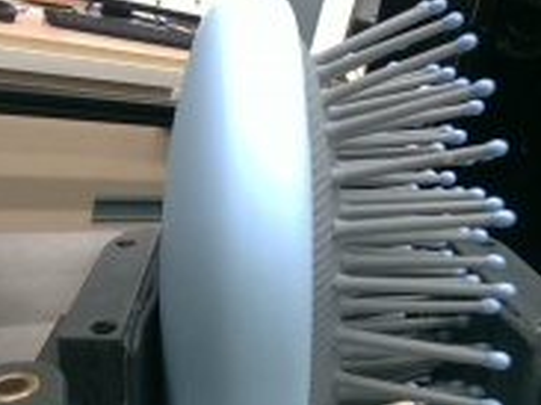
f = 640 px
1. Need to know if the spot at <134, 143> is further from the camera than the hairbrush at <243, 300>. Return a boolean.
true
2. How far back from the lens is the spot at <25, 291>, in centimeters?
Estimated at 171.9 cm.
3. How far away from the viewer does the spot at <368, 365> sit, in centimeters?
Somewhere near 8.3 cm.
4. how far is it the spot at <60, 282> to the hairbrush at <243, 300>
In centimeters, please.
That's roughly 185.5 cm.
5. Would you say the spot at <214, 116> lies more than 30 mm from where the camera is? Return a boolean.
true
